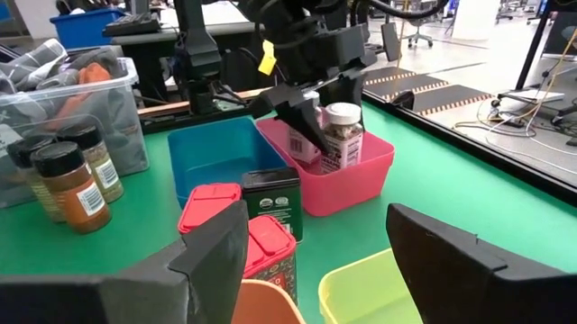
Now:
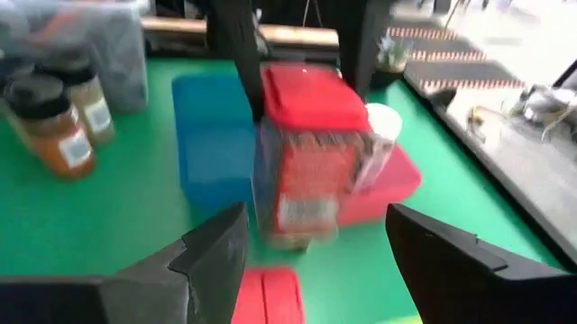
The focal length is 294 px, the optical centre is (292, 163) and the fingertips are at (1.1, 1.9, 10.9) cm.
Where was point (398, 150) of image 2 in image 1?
[368, 134]
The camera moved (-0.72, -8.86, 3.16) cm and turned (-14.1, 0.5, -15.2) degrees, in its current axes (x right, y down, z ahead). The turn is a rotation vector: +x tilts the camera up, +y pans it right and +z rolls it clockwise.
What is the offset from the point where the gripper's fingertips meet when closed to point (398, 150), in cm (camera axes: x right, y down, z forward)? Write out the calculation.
Same point in image 1: (368, 134)
Lens distortion: small
Corrected for the turn = (368, 134) rotated by (14.1, -0.5, 15.2) degrees = (384, 81)
Shift in y = 81 - 150 = -69 px
Pixels from centre = 81 - 163 = -82 px
Depth = (focal length * move down - pixels from centre * move ahead) / shift = (294 * (-8.86) - (-82) * 3.16) / (-69) = (-2604.84 - (-259.12)) / (-69) = -2345.72 / (-69) = 34.0 cm
Right of the camera = (x - centre x) * depth / focal length = (398 - 292) * 34.0 / 294 = 12.3 cm
Down from the camera = (y - centre y) * depth / focal length = (150 - 163) * 34.0 / 294 = -1.5 cm
Offset = (right, down, depth) - fingertips = (12.3, -1.5, 34.0) - (1.1, 1.9, 10.9) = (11.2, -3.4, 23.1) cm
Is that point where the fingertips would close? no
